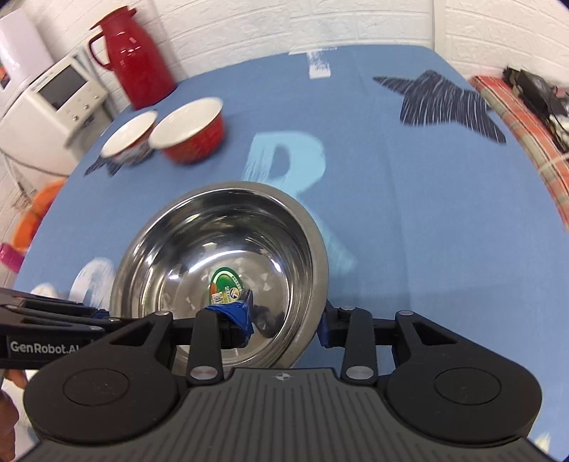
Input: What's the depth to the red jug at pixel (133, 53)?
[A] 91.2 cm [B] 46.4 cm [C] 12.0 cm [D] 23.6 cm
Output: B
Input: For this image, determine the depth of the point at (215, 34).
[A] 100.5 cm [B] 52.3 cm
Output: B
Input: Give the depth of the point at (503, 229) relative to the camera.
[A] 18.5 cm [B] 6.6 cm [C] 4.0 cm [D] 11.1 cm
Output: A
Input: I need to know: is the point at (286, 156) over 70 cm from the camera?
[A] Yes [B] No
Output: B
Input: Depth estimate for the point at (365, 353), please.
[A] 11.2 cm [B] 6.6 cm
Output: B
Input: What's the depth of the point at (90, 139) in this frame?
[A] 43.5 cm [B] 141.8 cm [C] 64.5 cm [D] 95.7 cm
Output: C
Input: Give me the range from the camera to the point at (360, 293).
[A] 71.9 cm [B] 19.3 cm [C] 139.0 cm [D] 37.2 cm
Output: B
